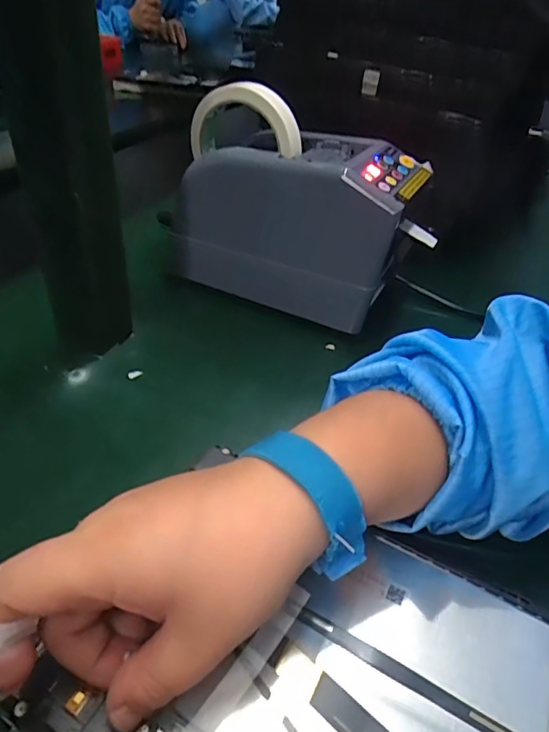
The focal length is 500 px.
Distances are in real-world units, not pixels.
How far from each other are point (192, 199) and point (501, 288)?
2.986ft

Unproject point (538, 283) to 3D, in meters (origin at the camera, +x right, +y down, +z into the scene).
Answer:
(0.607, -0.190, 1.148)

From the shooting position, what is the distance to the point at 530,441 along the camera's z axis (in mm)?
232

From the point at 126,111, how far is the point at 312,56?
866 millimetres

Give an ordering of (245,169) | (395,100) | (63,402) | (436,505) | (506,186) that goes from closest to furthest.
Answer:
(436,505), (63,402), (245,169), (395,100), (506,186)

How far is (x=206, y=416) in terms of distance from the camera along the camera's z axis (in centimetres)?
34.8

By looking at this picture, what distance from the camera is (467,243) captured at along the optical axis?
984mm

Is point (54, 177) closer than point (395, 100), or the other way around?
point (54, 177)

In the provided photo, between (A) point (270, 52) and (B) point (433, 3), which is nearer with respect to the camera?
(B) point (433, 3)

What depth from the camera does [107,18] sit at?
1516 mm

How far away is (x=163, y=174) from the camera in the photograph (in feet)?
4.096

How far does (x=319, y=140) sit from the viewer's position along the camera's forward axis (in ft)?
1.418

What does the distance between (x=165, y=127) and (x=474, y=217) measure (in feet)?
2.508

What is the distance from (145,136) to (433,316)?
1007 millimetres

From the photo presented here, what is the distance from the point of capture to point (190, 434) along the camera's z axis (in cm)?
33.9

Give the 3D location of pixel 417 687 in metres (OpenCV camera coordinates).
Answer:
(0.058, 0.130, 0.206)

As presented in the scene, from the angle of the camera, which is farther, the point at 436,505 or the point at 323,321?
the point at 323,321

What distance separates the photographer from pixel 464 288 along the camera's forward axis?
43.81 inches

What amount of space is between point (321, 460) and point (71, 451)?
0.614ft

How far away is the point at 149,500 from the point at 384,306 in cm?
36.7

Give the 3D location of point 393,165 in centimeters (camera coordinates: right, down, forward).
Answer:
(9.4, -15.9, 39.5)

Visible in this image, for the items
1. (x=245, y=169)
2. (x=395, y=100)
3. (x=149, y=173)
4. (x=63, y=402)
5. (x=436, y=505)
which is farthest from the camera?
(x=149, y=173)

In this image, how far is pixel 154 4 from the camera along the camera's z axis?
1561mm
